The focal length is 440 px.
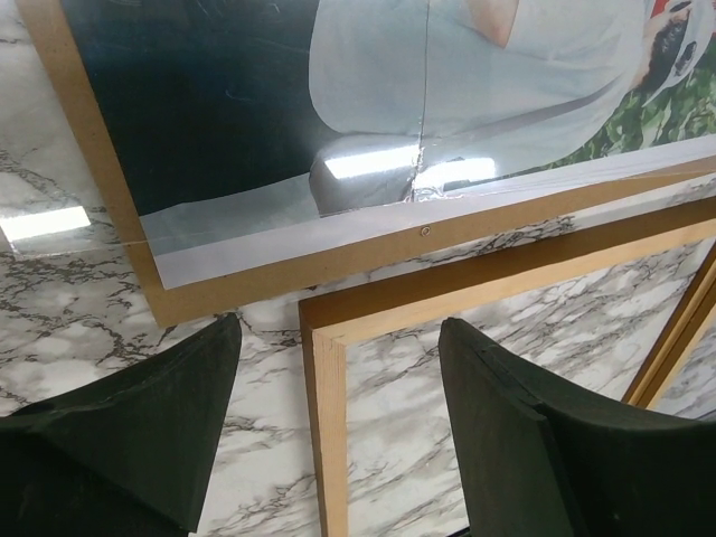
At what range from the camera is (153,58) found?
12.0 centimetres

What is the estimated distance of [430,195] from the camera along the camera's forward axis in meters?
0.184

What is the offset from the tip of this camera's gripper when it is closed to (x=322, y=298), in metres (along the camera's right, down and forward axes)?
(-0.011, -0.008, 0.048)

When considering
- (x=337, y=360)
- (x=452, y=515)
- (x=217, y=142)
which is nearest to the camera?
(x=217, y=142)

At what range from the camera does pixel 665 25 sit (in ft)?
0.596

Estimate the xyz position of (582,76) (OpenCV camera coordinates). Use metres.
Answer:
(0.092, -0.082, 0.180)

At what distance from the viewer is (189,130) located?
0.134 metres

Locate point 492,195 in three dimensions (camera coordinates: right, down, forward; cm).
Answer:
(6.0, -3.6, 19.8)

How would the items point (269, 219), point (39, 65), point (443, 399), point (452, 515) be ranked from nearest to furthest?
1. point (39, 65)
2. point (269, 219)
3. point (443, 399)
4. point (452, 515)

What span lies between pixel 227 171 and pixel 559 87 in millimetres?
137

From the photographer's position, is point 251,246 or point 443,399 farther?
point 443,399

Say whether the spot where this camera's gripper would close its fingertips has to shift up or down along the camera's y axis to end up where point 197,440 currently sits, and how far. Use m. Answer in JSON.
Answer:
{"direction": "down", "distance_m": 0.023}

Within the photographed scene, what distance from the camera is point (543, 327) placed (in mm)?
293

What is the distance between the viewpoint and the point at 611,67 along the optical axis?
0.601 ft

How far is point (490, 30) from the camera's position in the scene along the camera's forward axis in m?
0.153

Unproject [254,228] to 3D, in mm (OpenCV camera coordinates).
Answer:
(-39, -17, 162)

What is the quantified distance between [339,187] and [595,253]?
15.0cm

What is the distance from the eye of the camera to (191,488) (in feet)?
0.347

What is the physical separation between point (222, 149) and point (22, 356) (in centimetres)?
10.8

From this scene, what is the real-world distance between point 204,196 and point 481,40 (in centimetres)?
11.1

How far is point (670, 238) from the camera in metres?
0.253

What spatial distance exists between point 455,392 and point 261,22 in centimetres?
12.2

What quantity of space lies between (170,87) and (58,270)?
7.4 centimetres

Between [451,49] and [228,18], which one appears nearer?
[228,18]

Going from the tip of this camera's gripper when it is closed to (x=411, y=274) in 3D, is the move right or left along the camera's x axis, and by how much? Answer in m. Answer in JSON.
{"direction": "right", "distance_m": 0.031}

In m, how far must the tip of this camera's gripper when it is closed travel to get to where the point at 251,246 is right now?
0.048

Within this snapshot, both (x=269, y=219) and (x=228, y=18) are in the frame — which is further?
(x=269, y=219)
